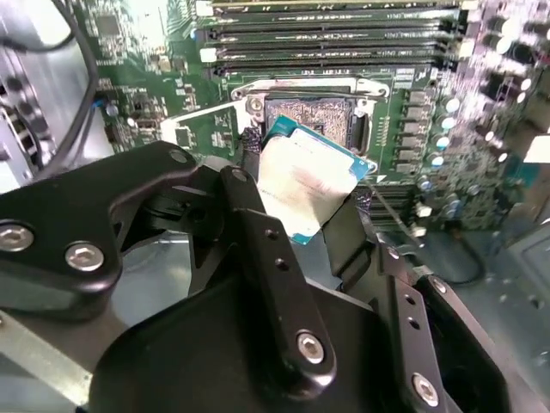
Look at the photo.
The point at (409, 171) — depth, in centimeters? Format: JSON -> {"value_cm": 25.4}
What distance is the point at (354, 58) from the camera at, in centimeters? Format: JSON -> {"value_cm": 20.9}
From where this photo was taken, how far away is the point at (142, 101), in centimeters? Format: JSON -> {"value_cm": 22.8}
Find the distance between the point at (333, 161) and the camera. (Unit: centimeters) Format: JSON -> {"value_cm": 14.0}
What's the depth to the point at (109, 109), in centimeters? Format: JSON -> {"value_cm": 23.1}
How far back from the lens is the point at (465, 167), in centimeters? Format: JSON -> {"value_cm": 25.1}
